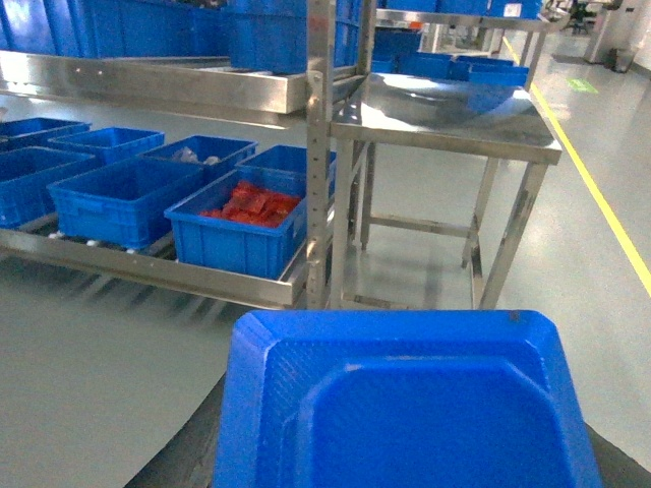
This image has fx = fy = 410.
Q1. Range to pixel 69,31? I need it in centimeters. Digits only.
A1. 93.6

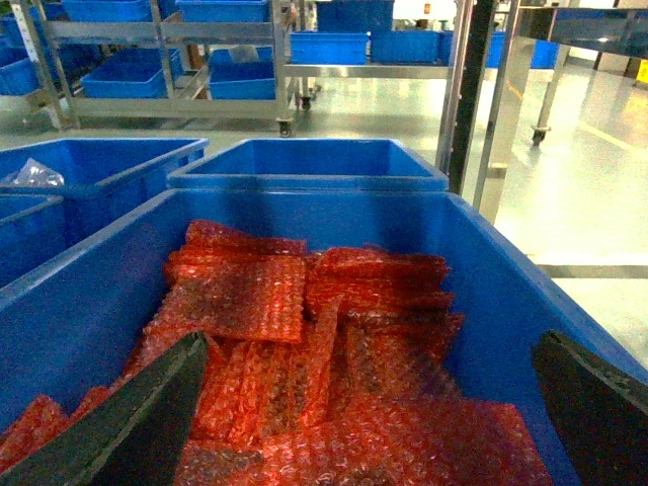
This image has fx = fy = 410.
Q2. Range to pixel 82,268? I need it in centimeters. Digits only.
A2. 29.9

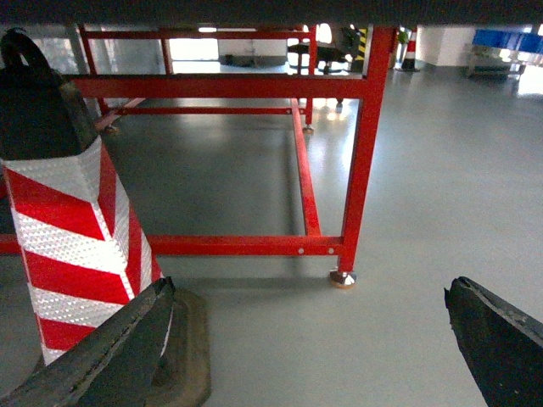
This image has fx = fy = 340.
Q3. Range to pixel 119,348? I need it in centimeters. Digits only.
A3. 7.1

